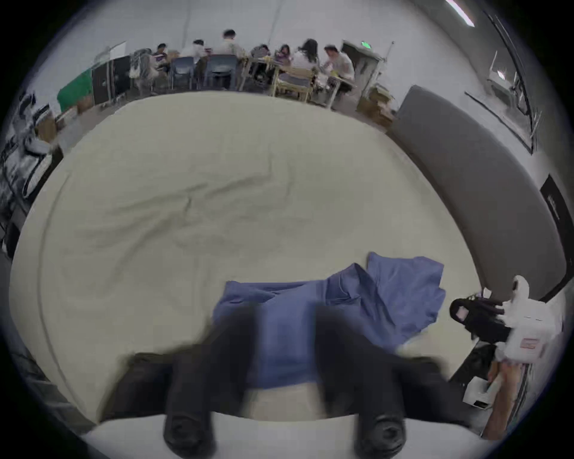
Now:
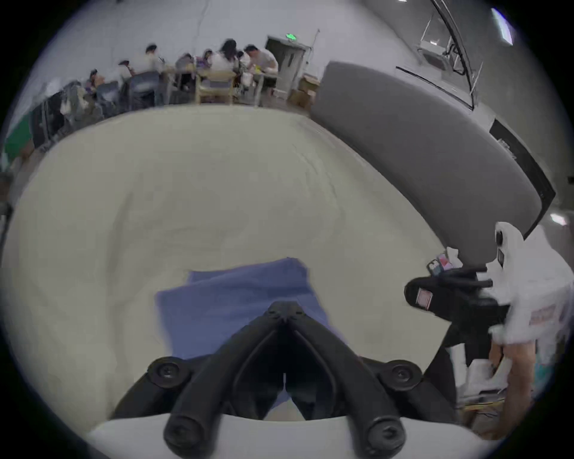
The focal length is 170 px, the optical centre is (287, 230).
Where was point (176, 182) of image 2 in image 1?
[289, 173]
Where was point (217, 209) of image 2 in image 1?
[331, 211]
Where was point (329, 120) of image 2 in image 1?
[407, 142]
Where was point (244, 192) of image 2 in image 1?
[350, 201]
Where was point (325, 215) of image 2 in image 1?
[408, 237]
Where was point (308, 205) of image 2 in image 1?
[397, 225]
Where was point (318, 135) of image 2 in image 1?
[397, 156]
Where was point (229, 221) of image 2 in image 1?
[341, 224]
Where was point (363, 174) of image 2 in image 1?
[434, 204]
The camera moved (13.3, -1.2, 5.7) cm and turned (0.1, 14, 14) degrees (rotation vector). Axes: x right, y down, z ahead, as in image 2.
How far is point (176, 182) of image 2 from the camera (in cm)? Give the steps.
Same point in image 1: (289, 173)
Lens distortion: too large to triangulate
Depth by eye ≈ 33.5 cm
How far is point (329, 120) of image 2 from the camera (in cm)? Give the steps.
Same point in image 1: (407, 142)
Lens distortion: too large to triangulate
Depth by eye ≈ 96.5 cm
